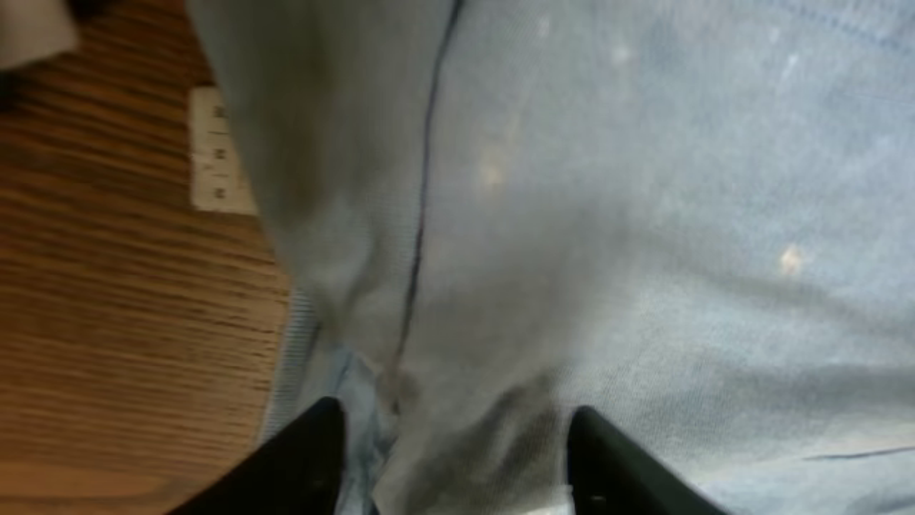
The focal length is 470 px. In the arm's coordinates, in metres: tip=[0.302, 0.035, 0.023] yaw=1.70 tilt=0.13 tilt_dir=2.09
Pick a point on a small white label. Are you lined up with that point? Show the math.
Small white label: pixel (220, 192)
Spot straight below the gripper: (447, 371)
Offset right in the picture ≈ -0.050 m
Offset up in the picture ≈ 0.041 m
Picture right, in the arm's axes = (cos(yaw), sin(yaw)) = (cos(1.70), sin(1.70)) = (-0.129, 0.992)
Picture up, in the arm's axes = (-sin(yaw), cos(yaw)) = (-0.992, -0.129)
Move = offset right · picture right + offset up · picture up = -0.050 · (-0.129, 0.992) + 0.041 · (-0.992, -0.129) = (-0.034, -0.055) m
New position = tip + move = (0.302, 0.035) + (-0.034, -0.055) = (0.268, -0.020) m
Distance to move = √((-0.034)² + (-0.055)²) = 0.065 m
Lined up (within 0.02 m)? 0.065 ≥ 0.02, so no
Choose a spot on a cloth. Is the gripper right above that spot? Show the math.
Cloth: pixel (586, 185)
Spot straight below the gripper: (447, 371)
Offset right in the picture ≈ 0.031 m
Offset up in the picture ≈ 0.043 m
Picture right, in the arm's axes = (cos(yaw), sin(yaw)) = (cos(1.70), sin(1.70)) = (-0.129, 0.992)
Picture up, in the arm's axes = (-sin(yaw), cos(yaw)) = (-0.992, -0.129)
Move = offset right · picture right + offset up · picture up = 0.031 · (-0.129, 0.992) + 0.043 · (-0.992, -0.129) = (-0.047, 0.025) m
New position = tip + move = (0.302, 0.035) + (-0.047, 0.025) = (0.255, 0.060) m
Distance to move = √((-0.047)² + 0.025²) = 0.053 m
Lined up (within 0.02 m)? 0.053 ≥ 0.02, so no
